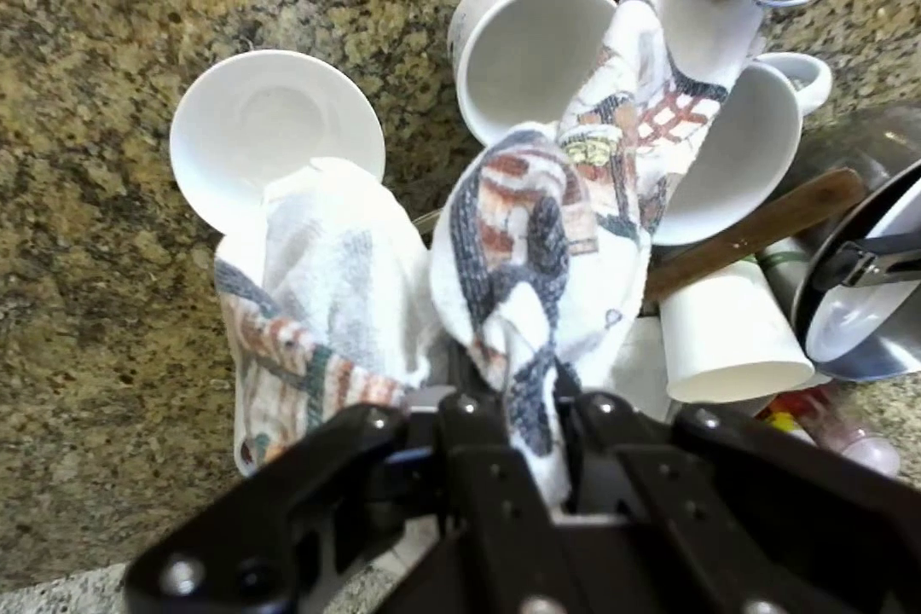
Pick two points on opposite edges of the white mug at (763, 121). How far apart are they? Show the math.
Real size ≈ 13.2 cm
Edge pixels: (696, 241), (801, 54)
Size in pixels = √((801 − 696)² + (241 − 54)²) = 214 px
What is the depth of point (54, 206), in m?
0.442
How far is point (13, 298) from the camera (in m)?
0.484
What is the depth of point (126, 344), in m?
0.522
